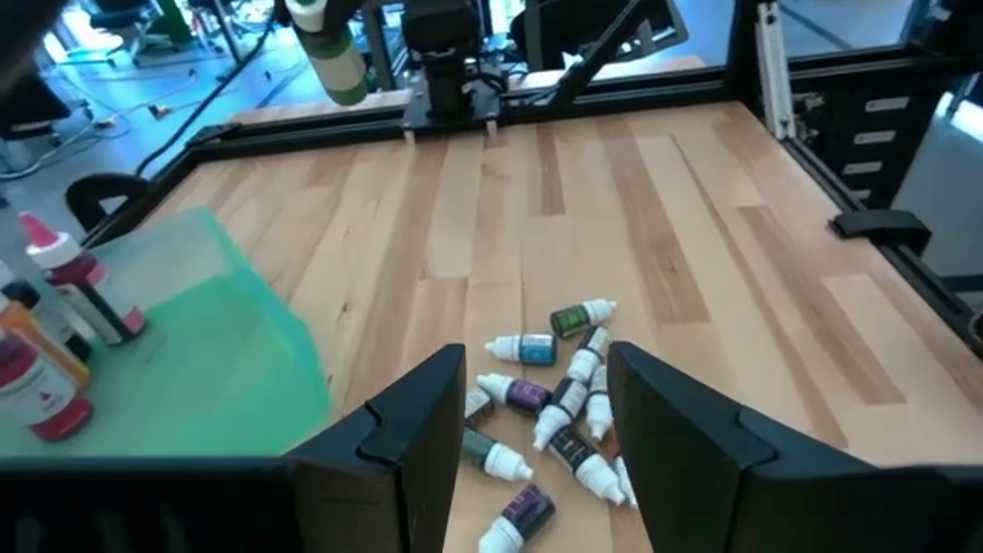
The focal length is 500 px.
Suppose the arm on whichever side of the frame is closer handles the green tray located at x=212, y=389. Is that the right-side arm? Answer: no
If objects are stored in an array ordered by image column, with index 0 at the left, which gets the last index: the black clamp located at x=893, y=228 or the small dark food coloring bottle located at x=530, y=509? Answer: the black clamp
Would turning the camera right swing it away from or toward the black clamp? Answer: toward
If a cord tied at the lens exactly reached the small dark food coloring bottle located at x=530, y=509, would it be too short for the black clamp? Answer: yes
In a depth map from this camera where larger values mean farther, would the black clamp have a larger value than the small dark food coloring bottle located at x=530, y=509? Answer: yes
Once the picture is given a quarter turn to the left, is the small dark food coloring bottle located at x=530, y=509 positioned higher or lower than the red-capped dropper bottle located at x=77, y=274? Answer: higher
